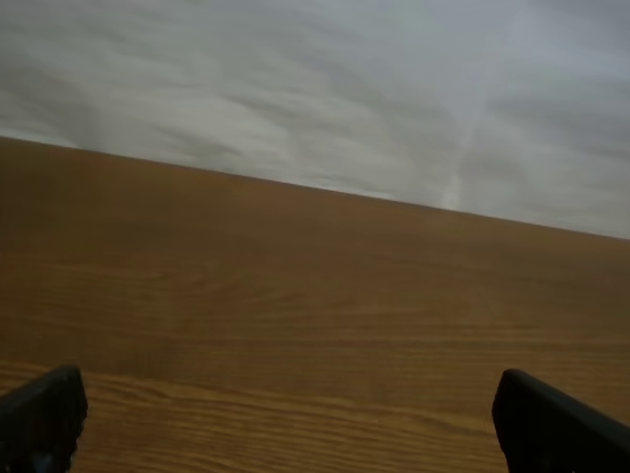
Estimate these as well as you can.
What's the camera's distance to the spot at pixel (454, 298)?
Maybe 465 mm.
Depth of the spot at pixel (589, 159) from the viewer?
The spot at pixel (589, 159) sits about 647 mm away.
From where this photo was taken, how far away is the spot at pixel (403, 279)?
It's 479 mm away.
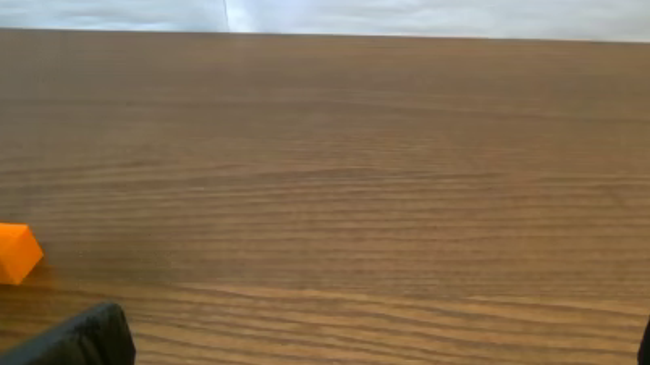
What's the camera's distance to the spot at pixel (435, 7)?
Maybe 585 mm.
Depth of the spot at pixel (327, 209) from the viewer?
The spot at pixel (327, 209) sits about 377 mm away.
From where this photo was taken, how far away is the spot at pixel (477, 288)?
It's 308 mm away.
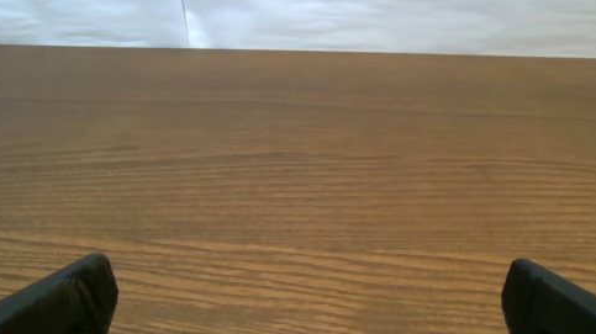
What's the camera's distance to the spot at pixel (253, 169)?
Maybe 394 mm.
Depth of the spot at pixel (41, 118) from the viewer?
The spot at pixel (41, 118) sits about 475 mm away.
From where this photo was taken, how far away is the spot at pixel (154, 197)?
It's 364 mm away.
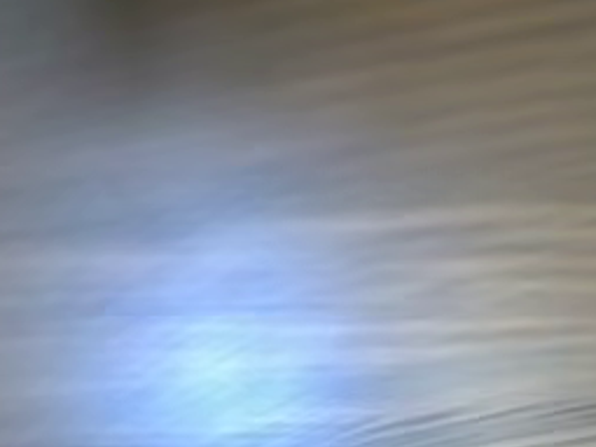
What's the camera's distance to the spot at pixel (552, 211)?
Maybe 261 mm.
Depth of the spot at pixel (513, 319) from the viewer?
The spot at pixel (513, 319) sits about 265 mm away.
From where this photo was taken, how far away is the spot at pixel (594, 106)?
It's 257 mm away.
